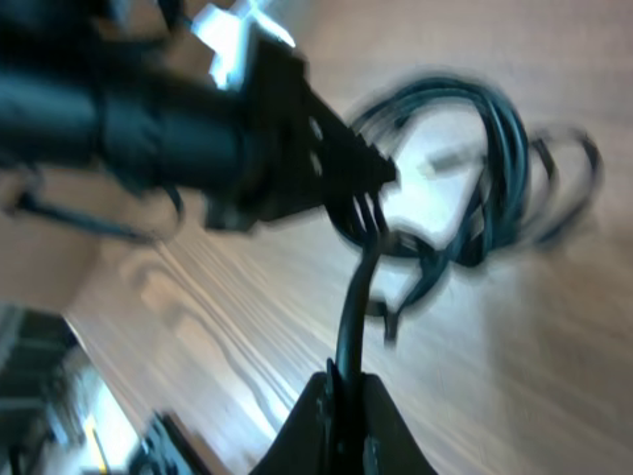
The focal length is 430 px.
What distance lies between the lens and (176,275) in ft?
2.186

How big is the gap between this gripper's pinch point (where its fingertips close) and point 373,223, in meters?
0.154

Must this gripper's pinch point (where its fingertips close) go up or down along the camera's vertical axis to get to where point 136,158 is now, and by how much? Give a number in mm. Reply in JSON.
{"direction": "up", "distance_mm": 69}

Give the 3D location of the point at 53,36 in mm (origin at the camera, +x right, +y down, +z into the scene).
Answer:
(-104, -80, 176)

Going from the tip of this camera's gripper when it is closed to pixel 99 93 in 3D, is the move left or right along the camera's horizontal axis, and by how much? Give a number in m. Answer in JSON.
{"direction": "left", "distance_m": 0.094}

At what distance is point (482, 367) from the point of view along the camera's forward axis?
13.94 inches

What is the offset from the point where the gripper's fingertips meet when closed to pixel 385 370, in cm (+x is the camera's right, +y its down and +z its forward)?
(6.0, 9.3, 31.3)

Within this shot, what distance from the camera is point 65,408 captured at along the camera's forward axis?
2.197 metres

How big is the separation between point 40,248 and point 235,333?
0.464m

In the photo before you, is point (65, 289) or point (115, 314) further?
point (65, 289)

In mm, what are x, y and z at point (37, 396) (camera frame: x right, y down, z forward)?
(-1418, 812, 2278)

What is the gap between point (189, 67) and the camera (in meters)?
0.825

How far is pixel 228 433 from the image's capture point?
50.8cm

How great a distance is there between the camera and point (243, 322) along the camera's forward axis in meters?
0.547

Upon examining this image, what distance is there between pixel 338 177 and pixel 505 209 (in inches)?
3.58

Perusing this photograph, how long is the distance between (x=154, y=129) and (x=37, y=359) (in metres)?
2.541

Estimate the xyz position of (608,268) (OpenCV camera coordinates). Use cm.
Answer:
(22.8, 2.4, 31.6)

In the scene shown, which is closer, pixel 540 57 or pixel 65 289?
pixel 540 57

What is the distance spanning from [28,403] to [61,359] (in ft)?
0.779

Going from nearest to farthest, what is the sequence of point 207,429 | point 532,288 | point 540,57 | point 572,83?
point 532,288, point 572,83, point 540,57, point 207,429

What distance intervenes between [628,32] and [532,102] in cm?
9.6

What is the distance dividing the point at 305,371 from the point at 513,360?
0.717 ft

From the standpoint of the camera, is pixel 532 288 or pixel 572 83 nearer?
pixel 532 288

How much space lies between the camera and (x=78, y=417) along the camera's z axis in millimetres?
2098

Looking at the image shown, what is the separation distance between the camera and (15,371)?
218.4cm

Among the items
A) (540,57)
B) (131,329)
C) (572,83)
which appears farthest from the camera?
(131,329)

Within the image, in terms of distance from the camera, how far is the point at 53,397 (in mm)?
2256
